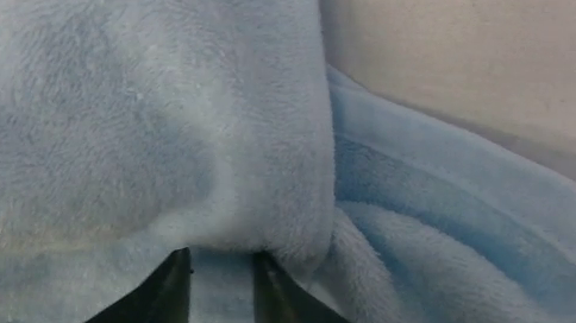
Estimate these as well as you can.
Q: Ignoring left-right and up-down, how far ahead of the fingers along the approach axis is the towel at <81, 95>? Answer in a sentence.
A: Measured along the approach axis, the fingertips are short of the towel at <81, 95> by 0.036 metres.
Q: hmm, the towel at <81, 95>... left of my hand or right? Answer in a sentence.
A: Relative to the gripper, the towel at <81, 95> is on the left.
